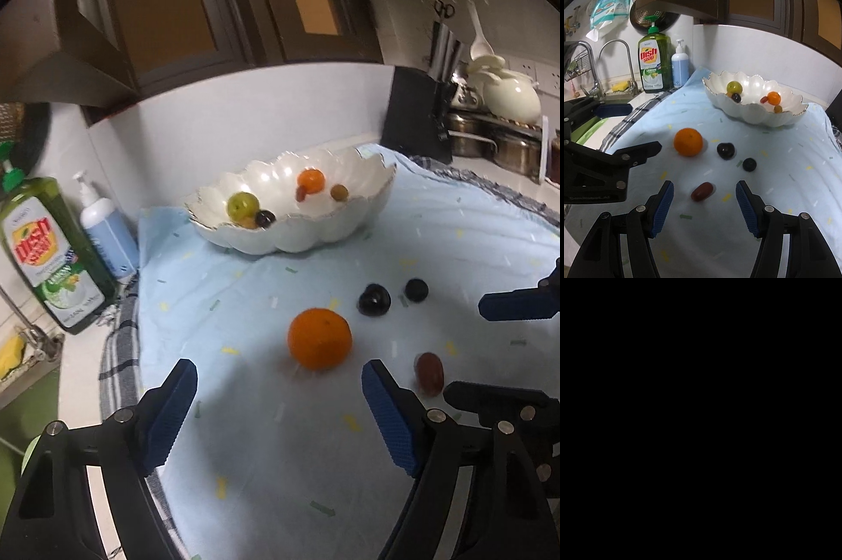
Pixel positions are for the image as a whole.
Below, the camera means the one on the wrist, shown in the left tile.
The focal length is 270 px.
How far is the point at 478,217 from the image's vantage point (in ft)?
0.926

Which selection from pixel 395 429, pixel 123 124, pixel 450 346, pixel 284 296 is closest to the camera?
pixel 395 429

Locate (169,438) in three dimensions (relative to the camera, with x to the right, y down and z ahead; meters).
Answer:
(-0.038, 0.054, 0.073)

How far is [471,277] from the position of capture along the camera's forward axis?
8.28 inches

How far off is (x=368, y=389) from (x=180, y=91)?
0.458m

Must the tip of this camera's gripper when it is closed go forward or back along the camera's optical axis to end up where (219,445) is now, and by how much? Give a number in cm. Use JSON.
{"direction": "forward", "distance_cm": 1.9}

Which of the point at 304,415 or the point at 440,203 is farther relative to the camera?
the point at 440,203

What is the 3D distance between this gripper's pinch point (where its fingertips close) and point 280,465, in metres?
0.071

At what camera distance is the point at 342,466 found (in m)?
0.123

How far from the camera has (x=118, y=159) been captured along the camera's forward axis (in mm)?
325

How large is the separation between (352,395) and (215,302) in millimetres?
165

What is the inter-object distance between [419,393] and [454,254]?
0.554 ft

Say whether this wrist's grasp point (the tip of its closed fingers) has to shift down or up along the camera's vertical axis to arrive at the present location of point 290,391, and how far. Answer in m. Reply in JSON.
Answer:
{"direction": "down", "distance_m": 0.036}

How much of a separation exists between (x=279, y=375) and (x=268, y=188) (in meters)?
0.339

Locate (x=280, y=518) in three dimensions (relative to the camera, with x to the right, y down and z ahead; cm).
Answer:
(0.1, 13.4, 10.4)

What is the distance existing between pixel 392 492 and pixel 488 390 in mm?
78

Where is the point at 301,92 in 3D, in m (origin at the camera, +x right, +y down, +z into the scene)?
(0.043, -0.373, 0.429)

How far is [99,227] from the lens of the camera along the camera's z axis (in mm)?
294

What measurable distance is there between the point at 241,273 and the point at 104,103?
1.052 ft

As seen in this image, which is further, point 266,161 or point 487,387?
point 266,161

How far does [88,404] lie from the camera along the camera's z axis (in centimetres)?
19.5

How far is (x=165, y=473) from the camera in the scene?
13.4 cm

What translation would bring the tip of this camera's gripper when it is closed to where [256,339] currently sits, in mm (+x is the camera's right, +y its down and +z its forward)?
(-19, 9, 89)

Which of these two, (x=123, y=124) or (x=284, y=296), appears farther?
(x=123, y=124)

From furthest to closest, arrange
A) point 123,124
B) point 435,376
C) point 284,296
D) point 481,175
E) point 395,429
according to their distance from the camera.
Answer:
point 481,175 → point 123,124 → point 284,296 → point 435,376 → point 395,429

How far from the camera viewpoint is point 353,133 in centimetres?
53.8

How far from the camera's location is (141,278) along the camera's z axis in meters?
0.333
